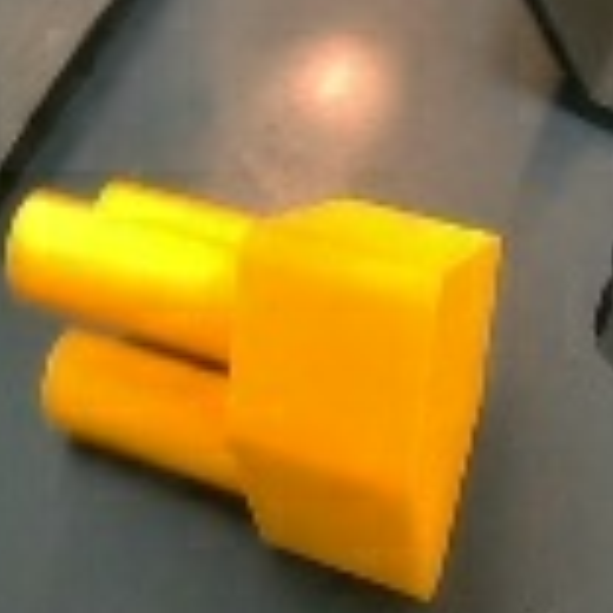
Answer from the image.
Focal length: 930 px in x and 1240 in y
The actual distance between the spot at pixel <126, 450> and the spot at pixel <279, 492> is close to 5.1 cm.
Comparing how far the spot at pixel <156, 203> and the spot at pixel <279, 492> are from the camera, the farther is the spot at pixel <156, 203>.
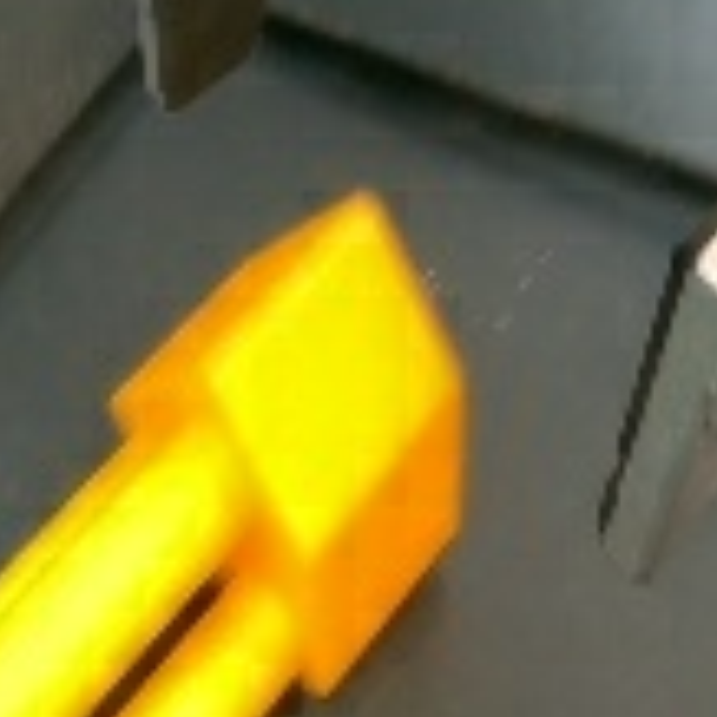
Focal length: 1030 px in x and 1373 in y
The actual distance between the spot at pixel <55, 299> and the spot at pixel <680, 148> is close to 17.1 cm.
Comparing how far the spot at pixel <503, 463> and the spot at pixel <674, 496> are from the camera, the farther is the spot at pixel <503, 463>.
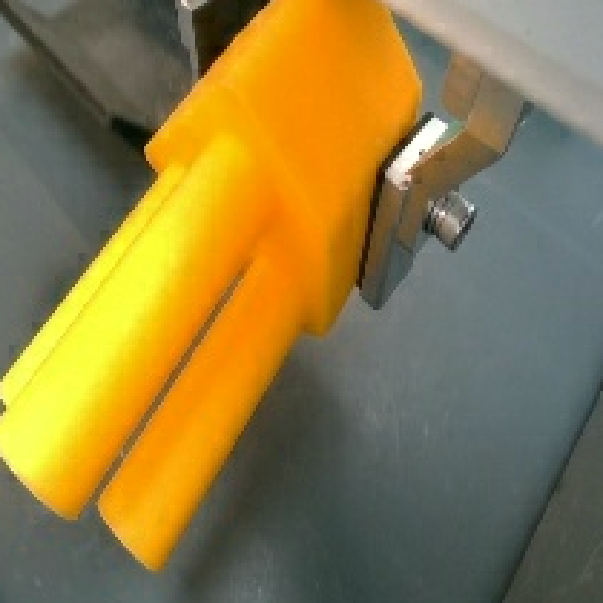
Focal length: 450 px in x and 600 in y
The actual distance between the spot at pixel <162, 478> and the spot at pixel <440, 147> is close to 8.6 cm.
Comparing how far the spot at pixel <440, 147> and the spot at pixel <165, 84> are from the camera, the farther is the spot at pixel <165, 84>.
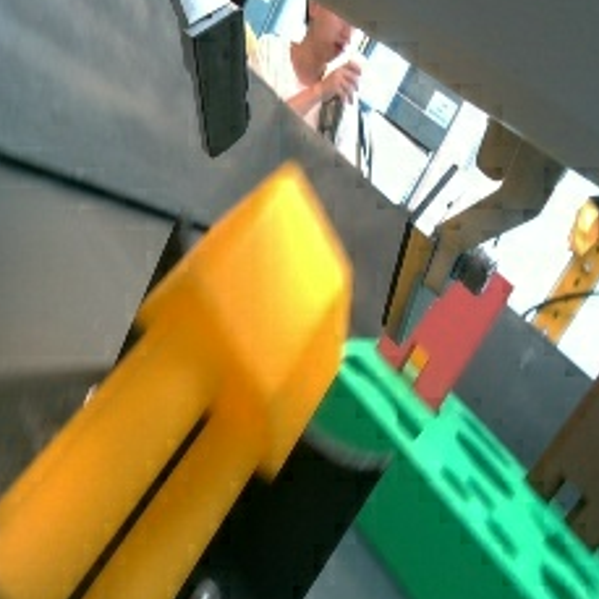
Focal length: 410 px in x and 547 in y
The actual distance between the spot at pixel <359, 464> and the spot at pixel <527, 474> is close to 31.4 cm.
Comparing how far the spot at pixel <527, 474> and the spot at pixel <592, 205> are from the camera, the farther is the spot at pixel <592, 205>.
